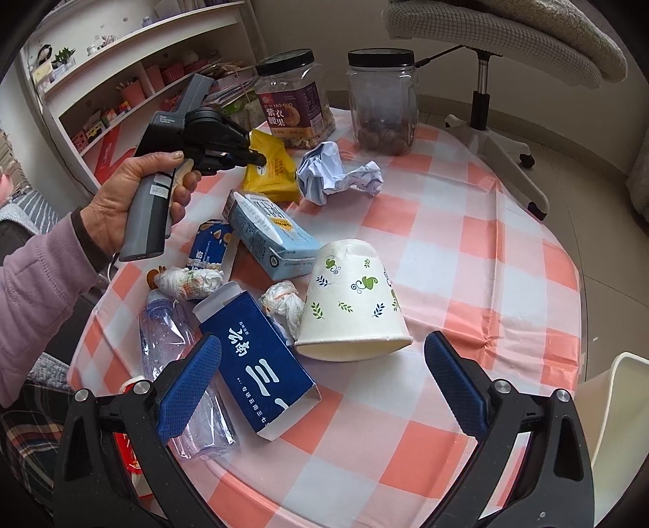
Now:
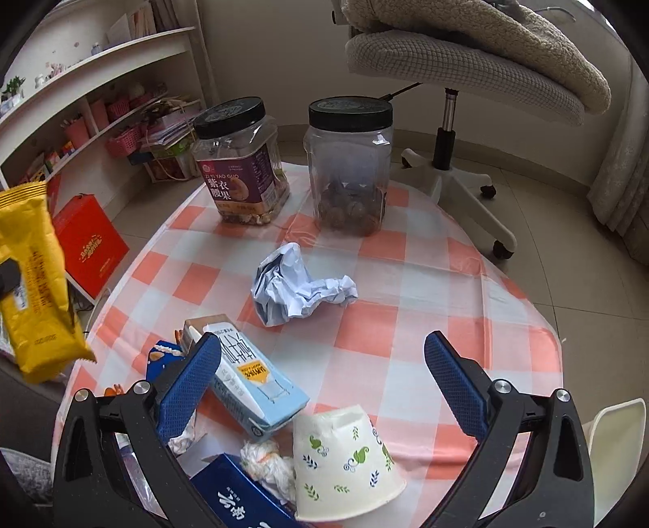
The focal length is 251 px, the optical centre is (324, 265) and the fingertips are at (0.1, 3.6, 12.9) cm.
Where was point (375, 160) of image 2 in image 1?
[401, 92]
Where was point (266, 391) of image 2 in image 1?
[288, 234]
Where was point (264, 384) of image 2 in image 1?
[288, 231]
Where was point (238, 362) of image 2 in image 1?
[270, 215]
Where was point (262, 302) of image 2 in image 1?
[304, 178]
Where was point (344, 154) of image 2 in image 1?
[377, 87]
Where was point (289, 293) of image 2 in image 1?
[326, 175]
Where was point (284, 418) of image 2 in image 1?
[300, 253]
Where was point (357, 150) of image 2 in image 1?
[387, 83]
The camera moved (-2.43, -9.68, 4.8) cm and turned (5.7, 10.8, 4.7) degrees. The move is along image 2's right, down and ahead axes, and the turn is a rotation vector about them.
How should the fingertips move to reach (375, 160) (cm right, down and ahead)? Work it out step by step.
In image 1: (401, 92)
Lens distortion: too large to triangulate
Depth ≈ 24.7 cm
Right of the camera ≈ 5.4 cm
Down from the camera ≈ -11.2 cm
From the fingertips = (right, down, depth) - fingertips = (5.4, -11.2, 24.7) - (0.1, 3.6, 12.9) = (5.3, -14.8, 11.8) cm
Is that point where the fingertips would close? no
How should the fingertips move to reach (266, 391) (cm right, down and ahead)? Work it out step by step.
In image 1: (288, 234)
Lens distortion: too large to triangulate
Depth ≈ 17.0 cm
Right of the camera ≈ -4.4 cm
Down from the camera ≈ 9.5 cm
From the fingertips = (right, down, depth) - fingertips = (-4.4, 9.5, 17.0) - (0.1, 3.6, 12.9) = (-4.5, 5.9, 4.1) cm
Is that point where the fingertips would close? no
